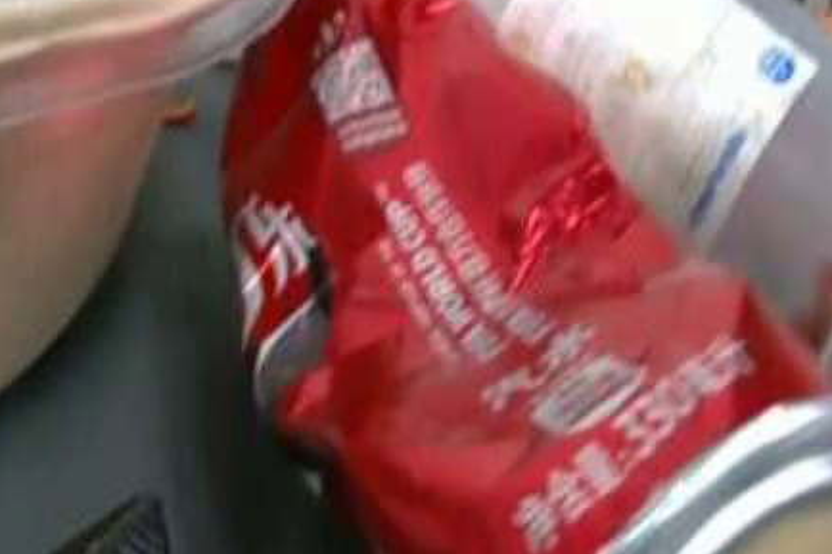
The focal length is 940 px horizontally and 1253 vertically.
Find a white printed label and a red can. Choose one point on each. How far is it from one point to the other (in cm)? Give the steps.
White printed label: pixel (685, 77), depth ≈ 18.2 cm
Red can: pixel (616, 489), depth ≈ 8.7 cm
Gap across the image ≈ 6.1 cm
Depth gap = 18.2 - 8.7 = 9.5 cm
Total distance = √(gap across the image² + depth gap²) = √(6.1² + 9.5²) = 11.3 cm
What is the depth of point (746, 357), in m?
0.093
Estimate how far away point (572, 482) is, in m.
0.090
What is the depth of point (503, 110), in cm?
15.1
